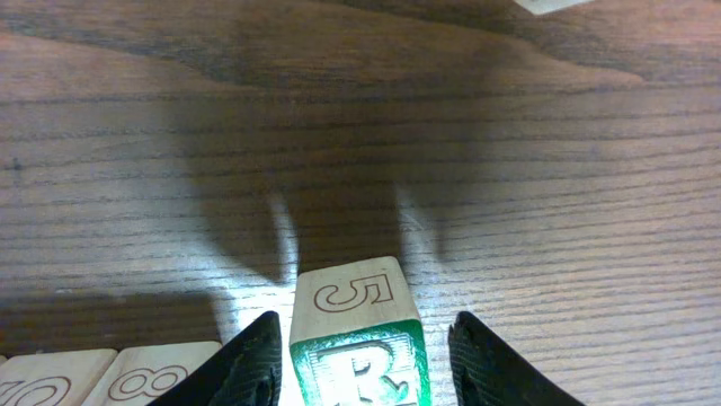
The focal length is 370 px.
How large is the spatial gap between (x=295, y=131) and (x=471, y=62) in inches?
1.89

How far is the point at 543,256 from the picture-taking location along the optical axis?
113 millimetres

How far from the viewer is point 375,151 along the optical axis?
0.097 meters

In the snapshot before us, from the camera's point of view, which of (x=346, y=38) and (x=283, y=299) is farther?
(x=283, y=299)

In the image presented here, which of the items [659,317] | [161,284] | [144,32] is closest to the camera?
[144,32]

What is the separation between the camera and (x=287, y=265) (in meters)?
0.106

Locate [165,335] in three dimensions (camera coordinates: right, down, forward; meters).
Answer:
(-0.059, 0.040, 0.109)

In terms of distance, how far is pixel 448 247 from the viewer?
109 millimetres

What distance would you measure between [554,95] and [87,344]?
151 millimetres

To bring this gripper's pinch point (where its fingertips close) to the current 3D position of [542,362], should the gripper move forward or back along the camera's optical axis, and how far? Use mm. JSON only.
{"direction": "forward", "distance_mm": 32}

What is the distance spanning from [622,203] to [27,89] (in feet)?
0.529

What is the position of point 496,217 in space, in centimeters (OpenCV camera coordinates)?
(3.9, 0.4, 10.7)

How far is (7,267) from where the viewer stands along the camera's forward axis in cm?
9.8

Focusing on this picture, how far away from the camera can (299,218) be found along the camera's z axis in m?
0.101

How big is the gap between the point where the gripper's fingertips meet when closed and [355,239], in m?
0.025

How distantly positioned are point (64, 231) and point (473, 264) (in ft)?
0.376

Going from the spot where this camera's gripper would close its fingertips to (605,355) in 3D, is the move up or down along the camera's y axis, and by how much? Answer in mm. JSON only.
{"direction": "down", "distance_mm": 21}

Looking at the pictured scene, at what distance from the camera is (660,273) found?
0.393ft

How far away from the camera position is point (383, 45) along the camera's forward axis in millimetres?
89

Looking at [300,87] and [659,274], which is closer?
[300,87]

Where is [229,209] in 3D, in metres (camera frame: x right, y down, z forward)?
(-0.036, 0.002, 0.099)

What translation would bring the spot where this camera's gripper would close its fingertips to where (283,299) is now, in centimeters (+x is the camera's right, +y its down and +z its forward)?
(-2.3, -0.5, 1.4)

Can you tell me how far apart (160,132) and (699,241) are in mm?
164

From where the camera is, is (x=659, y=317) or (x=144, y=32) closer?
(x=144, y=32)

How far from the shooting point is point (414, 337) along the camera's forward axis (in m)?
0.084

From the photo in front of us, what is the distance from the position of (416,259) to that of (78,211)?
0.093 meters

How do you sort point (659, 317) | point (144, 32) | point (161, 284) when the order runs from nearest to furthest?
point (144, 32) → point (161, 284) → point (659, 317)
